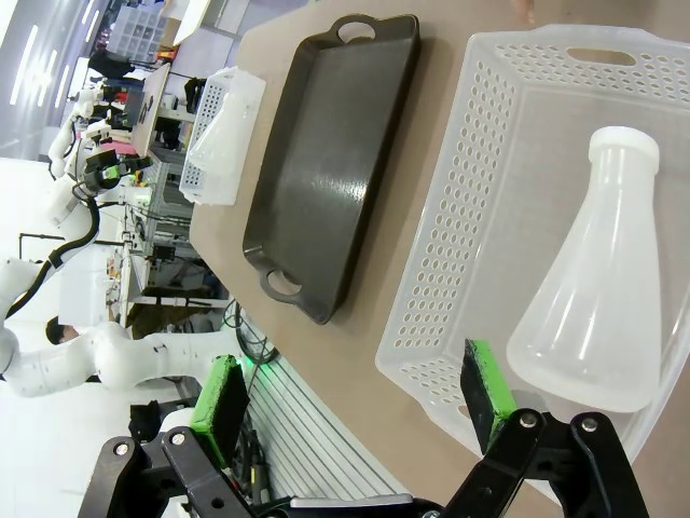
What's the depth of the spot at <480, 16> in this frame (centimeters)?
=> 34.3 centimeters
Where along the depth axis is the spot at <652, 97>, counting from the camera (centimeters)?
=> 20.6 centimeters
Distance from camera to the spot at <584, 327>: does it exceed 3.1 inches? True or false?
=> true
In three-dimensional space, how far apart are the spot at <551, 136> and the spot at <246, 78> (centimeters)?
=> 61.1 centimeters
